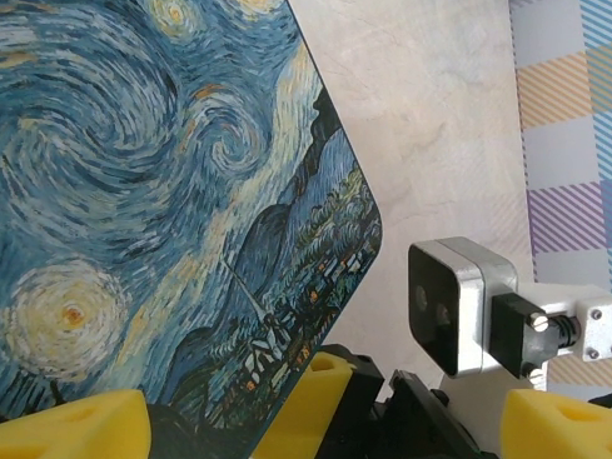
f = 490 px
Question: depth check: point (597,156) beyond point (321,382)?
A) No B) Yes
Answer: B

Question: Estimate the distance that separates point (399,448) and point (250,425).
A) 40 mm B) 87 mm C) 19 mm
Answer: B

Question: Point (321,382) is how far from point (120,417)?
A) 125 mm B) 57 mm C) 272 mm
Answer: A

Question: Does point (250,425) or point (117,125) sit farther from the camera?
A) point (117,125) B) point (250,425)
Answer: B

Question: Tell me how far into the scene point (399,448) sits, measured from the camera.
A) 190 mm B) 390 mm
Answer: A

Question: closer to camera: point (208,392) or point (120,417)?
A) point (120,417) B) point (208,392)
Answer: A

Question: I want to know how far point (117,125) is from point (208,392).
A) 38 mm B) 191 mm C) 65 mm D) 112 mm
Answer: C

